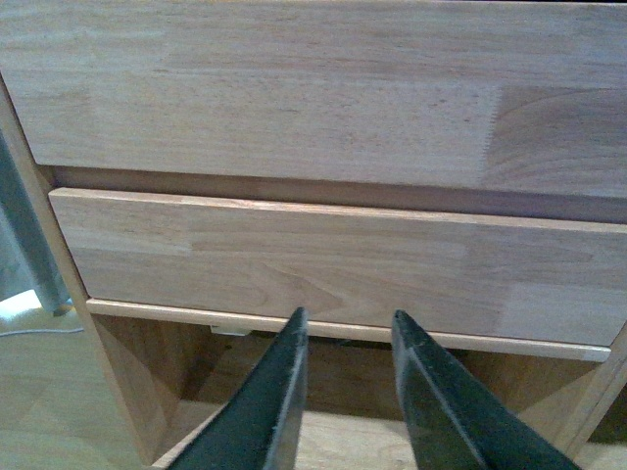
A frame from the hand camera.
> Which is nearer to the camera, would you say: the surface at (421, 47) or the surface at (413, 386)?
the surface at (413, 386)
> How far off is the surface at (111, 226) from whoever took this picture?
around 0.375 m
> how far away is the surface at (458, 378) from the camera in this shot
around 0.073 m
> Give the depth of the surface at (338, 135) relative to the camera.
around 0.302 m
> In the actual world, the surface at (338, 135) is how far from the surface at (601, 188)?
around 0.207 m
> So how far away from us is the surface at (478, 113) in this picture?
around 0.280 m
